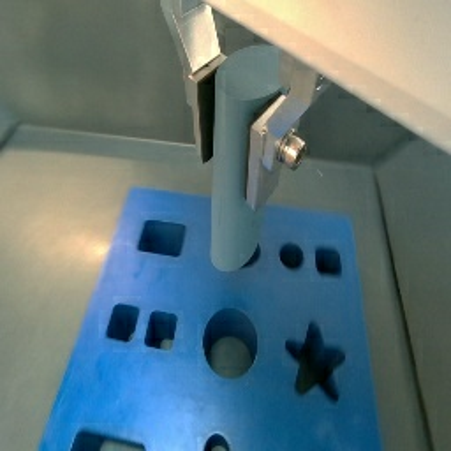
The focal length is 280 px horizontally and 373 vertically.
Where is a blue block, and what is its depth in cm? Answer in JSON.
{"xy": [138, 372], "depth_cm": 20.8}
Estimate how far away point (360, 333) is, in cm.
22.0
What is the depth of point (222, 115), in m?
0.124
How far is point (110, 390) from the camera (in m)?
0.203
